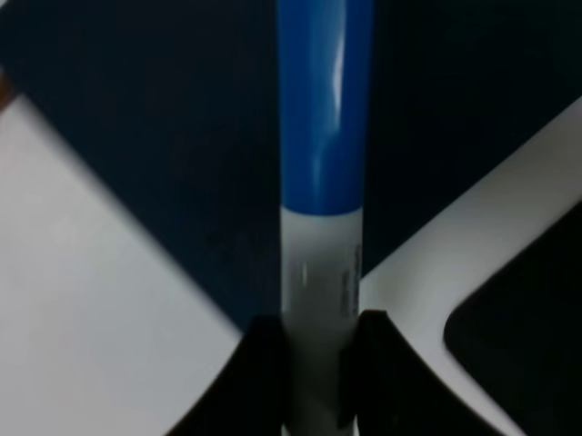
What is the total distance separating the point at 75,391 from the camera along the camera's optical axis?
0.725 ft

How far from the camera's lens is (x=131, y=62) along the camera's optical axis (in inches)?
7.58

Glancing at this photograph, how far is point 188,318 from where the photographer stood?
22.0cm

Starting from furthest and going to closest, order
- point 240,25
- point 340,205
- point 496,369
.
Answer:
point 496,369, point 240,25, point 340,205

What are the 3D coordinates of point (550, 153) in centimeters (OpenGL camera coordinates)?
(10.3, 2.8, -22.5)

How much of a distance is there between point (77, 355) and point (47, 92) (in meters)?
0.100

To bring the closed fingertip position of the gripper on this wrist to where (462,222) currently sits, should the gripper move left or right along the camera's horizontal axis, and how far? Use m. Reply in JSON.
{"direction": "right", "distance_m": 0.065}

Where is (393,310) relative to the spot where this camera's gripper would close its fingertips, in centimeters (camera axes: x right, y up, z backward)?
(3.7, -0.7, -10.8)

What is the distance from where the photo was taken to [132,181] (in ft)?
0.665

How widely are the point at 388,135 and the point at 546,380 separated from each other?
134mm

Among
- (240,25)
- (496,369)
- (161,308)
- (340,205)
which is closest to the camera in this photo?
(340,205)

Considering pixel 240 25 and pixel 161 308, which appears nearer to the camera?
pixel 240 25

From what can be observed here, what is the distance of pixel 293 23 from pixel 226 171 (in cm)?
12.6

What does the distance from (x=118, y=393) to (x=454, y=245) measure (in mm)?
149

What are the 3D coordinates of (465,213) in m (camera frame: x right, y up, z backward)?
(0.069, 0.003, -0.226)

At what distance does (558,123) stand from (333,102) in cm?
17.1

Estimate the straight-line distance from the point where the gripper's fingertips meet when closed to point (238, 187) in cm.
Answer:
9.5

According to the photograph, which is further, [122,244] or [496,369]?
[496,369]

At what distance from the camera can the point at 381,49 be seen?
200mm

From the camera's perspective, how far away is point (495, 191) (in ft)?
0.740

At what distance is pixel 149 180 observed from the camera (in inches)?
8.00

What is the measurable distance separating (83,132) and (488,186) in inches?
6.18

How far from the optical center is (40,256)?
20.7cm

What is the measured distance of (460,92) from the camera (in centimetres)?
20.7

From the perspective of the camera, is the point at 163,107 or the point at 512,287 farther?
the point at 512,287

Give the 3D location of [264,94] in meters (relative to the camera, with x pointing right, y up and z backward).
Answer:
(-0.012, 0.046, -0.200)

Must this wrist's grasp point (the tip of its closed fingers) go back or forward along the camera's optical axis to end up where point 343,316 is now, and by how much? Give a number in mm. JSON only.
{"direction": "back", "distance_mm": 23}
